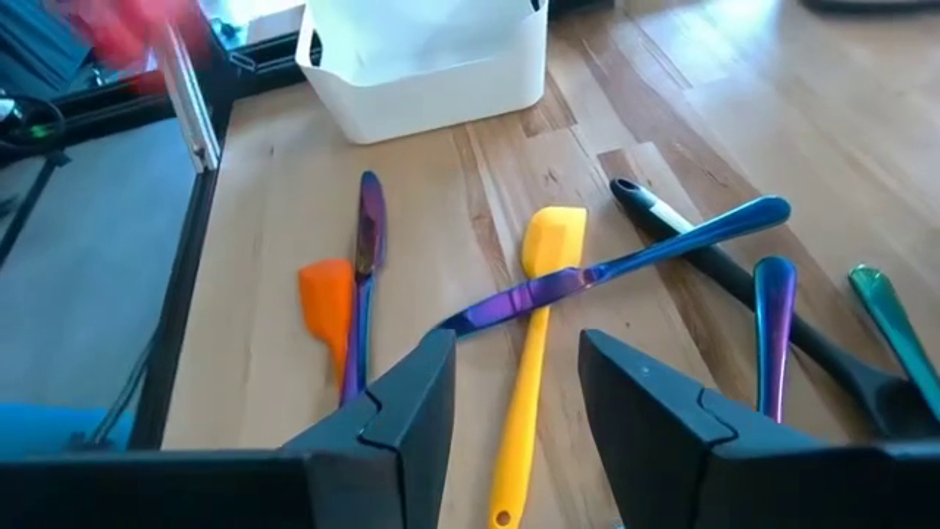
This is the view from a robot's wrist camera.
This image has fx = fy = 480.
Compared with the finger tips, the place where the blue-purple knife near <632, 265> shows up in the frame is higher.
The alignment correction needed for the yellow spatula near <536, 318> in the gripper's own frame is 0.9 inches right and 2.8 inches down.
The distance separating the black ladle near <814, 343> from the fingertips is 8.0 inches.
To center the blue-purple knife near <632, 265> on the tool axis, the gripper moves 3.1 inches right and 1.7 inches down.
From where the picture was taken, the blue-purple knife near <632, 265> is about 11.0 inches away.
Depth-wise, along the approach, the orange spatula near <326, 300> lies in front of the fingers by 7.6 inches.
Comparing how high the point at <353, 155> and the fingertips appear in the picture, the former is higher.
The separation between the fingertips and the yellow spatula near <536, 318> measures 6.8 inches.
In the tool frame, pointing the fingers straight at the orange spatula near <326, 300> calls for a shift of 4.4 inches left and 3.1 inches down.
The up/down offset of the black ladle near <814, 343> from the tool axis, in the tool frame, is 2.5 inches down.
